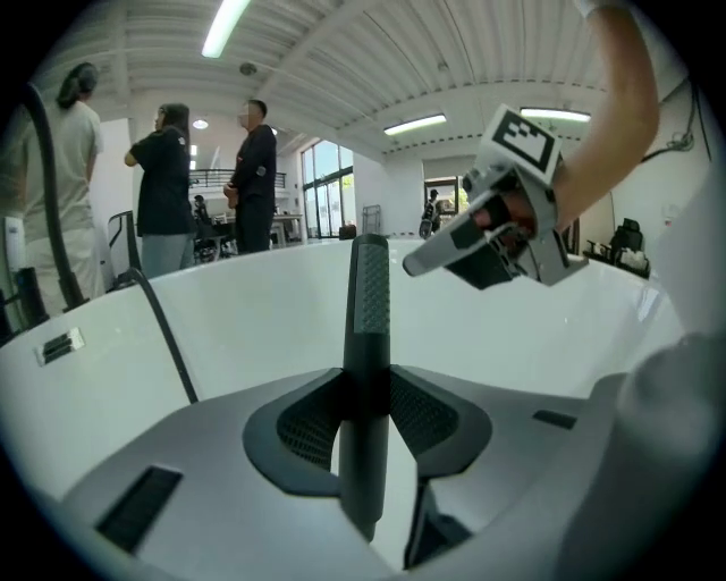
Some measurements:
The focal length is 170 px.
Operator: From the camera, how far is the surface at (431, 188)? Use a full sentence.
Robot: Looking through the camera, the surface at (431, 188) is about 3.93 meters away.
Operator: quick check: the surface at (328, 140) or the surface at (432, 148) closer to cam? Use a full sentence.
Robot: Between the surface at (328, 140) and the surface at (432, 148), the one closer to the camera is the surface at (328, 140).
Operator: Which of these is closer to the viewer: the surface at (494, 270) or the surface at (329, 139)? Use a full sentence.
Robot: Of the surface at (494, 270) and the surface at (329, 139), the camera is closer to the surface at (494, 270).
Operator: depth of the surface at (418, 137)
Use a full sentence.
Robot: The surface at (418, 137) sits 3.16 meters from the camera.
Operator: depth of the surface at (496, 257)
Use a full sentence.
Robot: The surface at (496, 257) appears at a camera distance of 0.17 meters.
